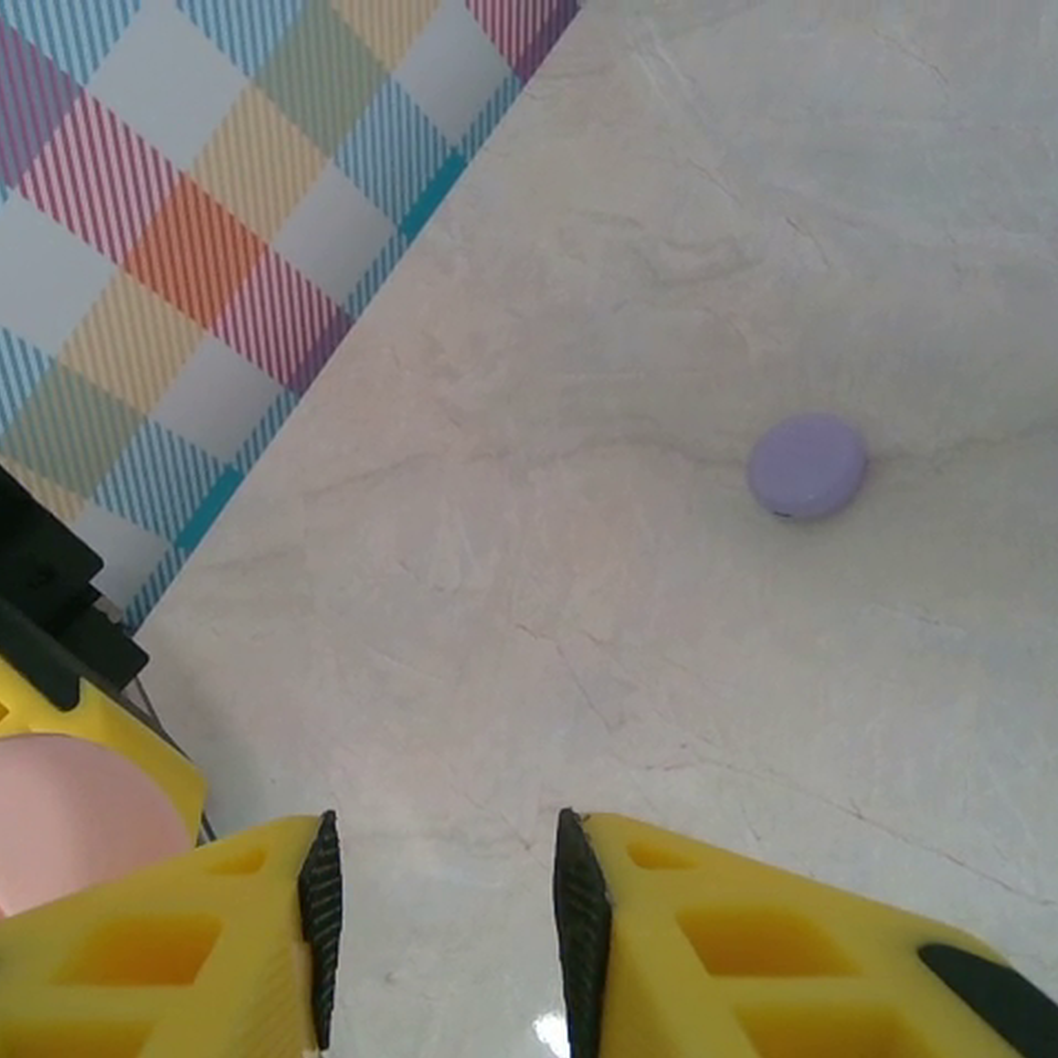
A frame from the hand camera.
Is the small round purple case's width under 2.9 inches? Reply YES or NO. YES
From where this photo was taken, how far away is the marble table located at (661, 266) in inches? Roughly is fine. 20 inches
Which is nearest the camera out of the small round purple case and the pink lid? the pink lid
